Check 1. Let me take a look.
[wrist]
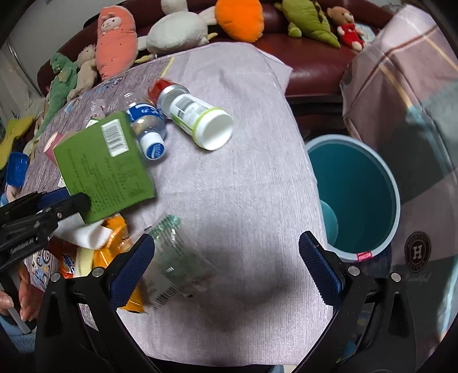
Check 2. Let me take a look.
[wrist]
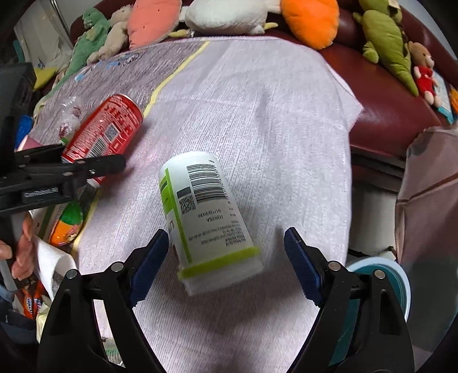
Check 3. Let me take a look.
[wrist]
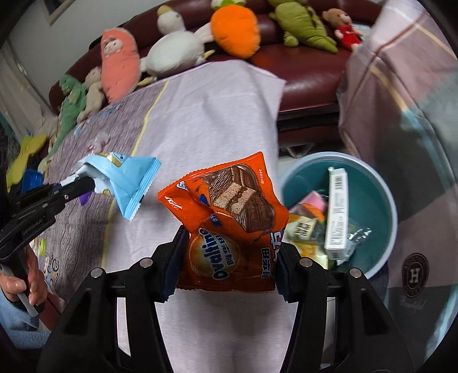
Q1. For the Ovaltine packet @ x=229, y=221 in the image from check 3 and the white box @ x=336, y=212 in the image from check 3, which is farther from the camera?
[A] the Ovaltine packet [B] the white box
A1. [B]

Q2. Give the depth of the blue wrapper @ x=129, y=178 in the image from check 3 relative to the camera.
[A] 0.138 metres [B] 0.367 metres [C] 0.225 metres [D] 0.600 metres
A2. [A]

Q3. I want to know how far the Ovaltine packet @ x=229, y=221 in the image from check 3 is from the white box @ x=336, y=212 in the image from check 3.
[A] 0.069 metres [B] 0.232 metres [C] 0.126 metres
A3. [B]

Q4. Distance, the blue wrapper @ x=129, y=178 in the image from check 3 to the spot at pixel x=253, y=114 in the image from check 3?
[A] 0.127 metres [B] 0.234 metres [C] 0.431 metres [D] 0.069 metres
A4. [B]

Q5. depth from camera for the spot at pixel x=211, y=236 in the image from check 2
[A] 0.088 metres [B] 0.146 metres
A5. [A]

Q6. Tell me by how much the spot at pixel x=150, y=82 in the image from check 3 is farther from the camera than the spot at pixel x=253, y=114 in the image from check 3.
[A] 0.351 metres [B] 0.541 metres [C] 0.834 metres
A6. [A]

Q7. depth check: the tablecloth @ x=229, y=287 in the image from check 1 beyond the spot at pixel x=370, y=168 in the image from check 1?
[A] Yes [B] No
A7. [B]

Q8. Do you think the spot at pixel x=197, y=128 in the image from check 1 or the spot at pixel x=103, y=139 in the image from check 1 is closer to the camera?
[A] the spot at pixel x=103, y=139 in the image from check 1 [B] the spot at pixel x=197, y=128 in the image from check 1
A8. [A]

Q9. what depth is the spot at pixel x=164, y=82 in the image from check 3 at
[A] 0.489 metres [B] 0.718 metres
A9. [A]

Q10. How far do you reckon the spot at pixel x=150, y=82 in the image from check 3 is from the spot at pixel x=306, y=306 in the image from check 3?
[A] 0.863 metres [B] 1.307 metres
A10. [A]

